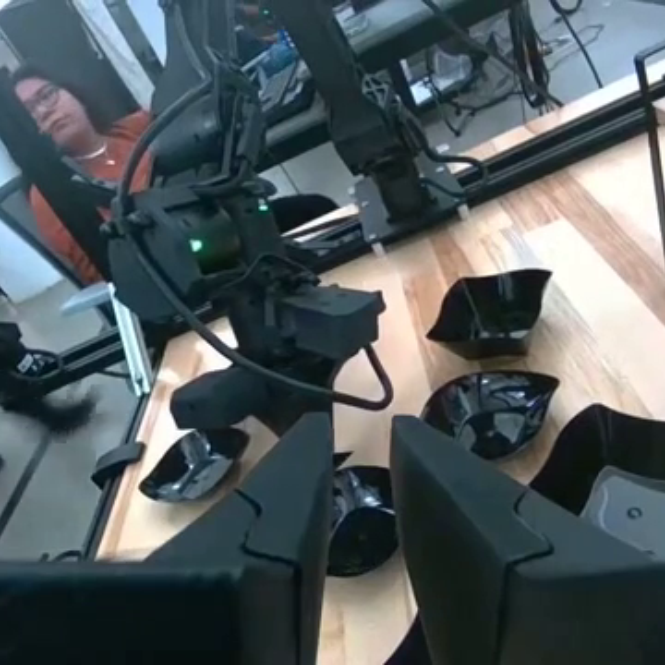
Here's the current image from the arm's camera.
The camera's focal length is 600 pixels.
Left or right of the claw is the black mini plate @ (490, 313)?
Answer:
right
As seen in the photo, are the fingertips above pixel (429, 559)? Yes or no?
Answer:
yes
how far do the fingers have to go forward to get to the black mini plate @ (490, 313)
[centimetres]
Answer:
38.9 cm
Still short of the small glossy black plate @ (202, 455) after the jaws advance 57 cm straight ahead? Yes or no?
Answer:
no
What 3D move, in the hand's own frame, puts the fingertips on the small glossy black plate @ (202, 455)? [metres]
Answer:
left 0.100 m / down 0.227 m / forward 0.364 m
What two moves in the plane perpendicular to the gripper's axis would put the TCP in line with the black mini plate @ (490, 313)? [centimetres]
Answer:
right 14.8 cm / down 10.2 cm
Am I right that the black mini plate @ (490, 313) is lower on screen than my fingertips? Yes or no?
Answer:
no
